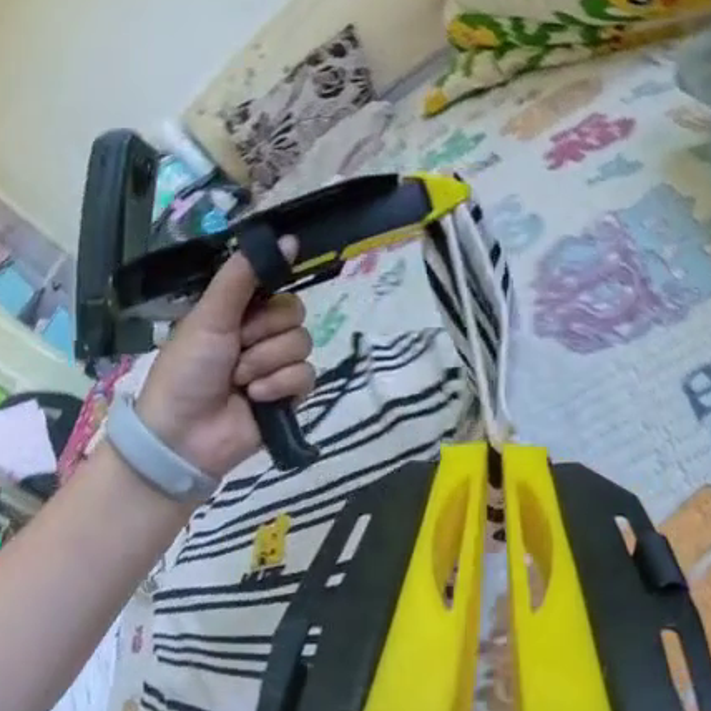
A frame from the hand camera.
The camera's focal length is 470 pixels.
**Question:** Estimate the distance from the camera to point (x=685, y=181). Tell me briefly.
**Answer:** The camera sees point (x=685, y=181) at a depth of 0.339 m.

**Question:** i need the depth for point (x=560, y=429)
Tell me briefly.
**Answer:** The camera is separated from point (x=560, y=429) by 0.275 m.

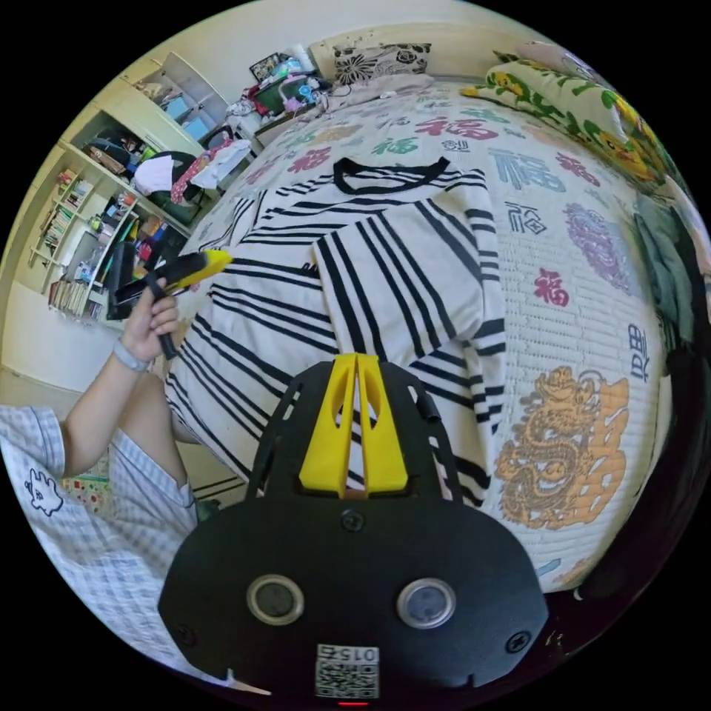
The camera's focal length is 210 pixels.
**Question:** Estimate the distance from the camera to point (x=364, y=235). Tell me briefly.
**Answer:** The camera sees point (x=364, y=235) at a depth of 0.247 m.

**Question:** i need the depth for point (x=438, y=291)
Tell me briefly.
**Answer:** The camera is separated from point (x=438, y=291) by 0.199 m.

